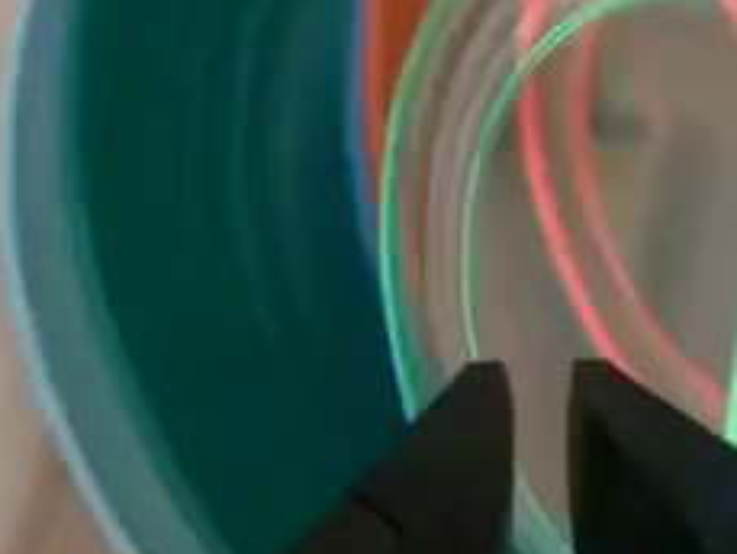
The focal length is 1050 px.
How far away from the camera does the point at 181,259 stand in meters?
0.171

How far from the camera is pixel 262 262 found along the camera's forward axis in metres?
0.180

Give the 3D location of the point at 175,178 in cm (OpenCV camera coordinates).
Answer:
(-3.1, -1.6, 17.3)

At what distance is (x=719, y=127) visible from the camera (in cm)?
20.0

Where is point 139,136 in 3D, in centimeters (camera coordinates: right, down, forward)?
(-3.7, -2.3, 17.0)

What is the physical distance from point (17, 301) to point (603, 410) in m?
0.131

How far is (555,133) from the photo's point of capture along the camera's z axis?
18.4 cm

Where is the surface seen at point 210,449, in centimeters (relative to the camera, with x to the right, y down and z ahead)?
(-2.4, 2.7, 16.6)

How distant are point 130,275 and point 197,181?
0.021 meters

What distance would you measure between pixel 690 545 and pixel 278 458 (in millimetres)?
108

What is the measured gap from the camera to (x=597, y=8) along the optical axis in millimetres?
190

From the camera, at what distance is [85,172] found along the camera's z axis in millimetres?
163

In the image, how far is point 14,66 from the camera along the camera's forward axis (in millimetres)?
205

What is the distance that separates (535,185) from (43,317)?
0.291ft

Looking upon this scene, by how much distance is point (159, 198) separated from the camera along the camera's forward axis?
171mm

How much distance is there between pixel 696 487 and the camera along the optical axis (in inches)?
2.91
